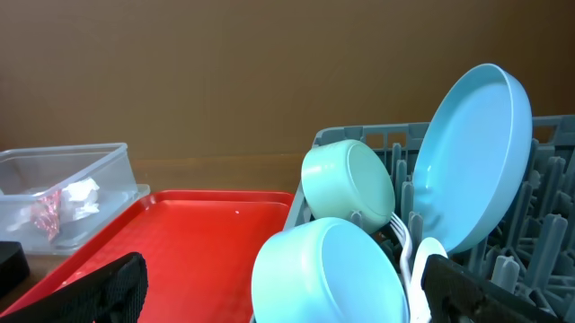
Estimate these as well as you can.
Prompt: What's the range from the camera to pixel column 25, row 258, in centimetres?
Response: Its depth is about 39.1 centimetres.

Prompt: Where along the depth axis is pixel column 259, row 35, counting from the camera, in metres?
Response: It's about 0.558 metres away.

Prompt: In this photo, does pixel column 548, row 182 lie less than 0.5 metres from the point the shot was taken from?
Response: Yep.

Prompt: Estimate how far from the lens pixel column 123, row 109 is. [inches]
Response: Its depth is about 26.8 inches.

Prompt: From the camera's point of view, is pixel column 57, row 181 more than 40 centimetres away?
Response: Yep.

